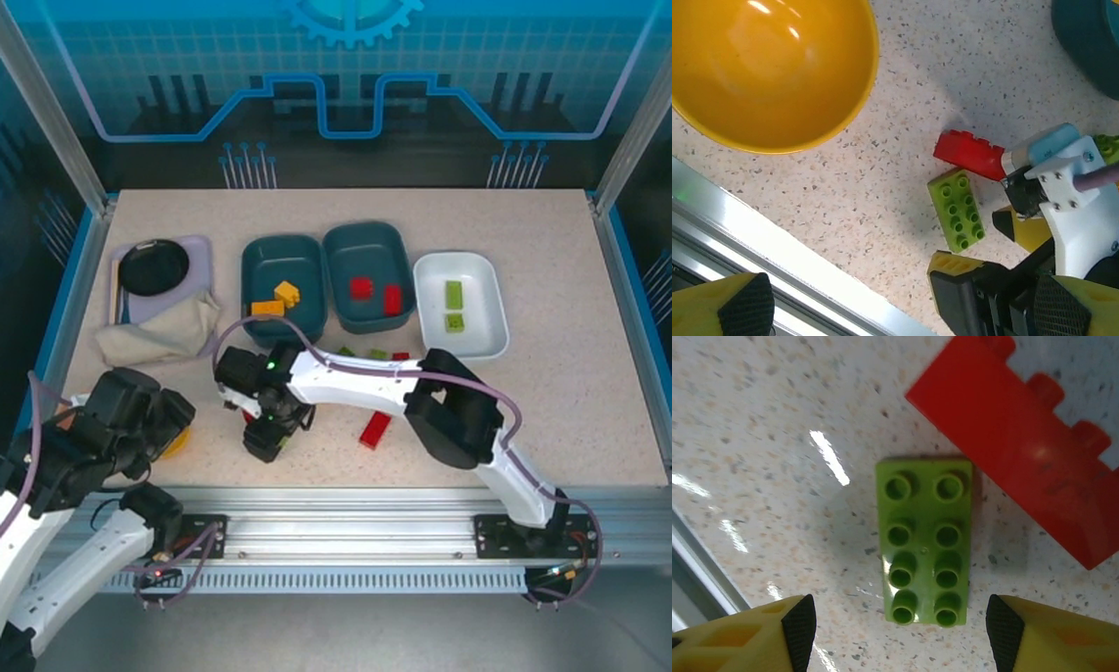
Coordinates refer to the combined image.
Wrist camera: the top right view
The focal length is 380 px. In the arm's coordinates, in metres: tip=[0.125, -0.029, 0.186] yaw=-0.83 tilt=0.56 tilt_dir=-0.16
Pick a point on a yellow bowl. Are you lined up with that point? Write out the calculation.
Yellow bowl: pixel (760, 32)
Where the gripper would land: (786, 173)
Gap right in the picture ≈ -0.012 m
Gap up in the picture ≈ 0.089 m
Picture right, in the arm's axes = (cos(yaw), sin(yaw)) = (cos(-0.83), sin(-0.83)) = (0.675, -0.738)
Picture up, in the arm's axes = (-sin(yaw), cos(yaw)) = (0.738, 0.675)
Move = gap right * picture right + gap up * picture up = -0.012 * (0.675, -0.738) + 0.089 * (0.738, 0.675) = (0.058, 0.069) m
Goal = tip + move = (0.125, -0.029) + (0.058, 0.069) = (0.183, 0.040) m
Distance to move = sqrt(0.058^2 + 0.069^2) = 0.090 m
Lined up (within 0.02 m)? 0.090 >= 0.02, so no
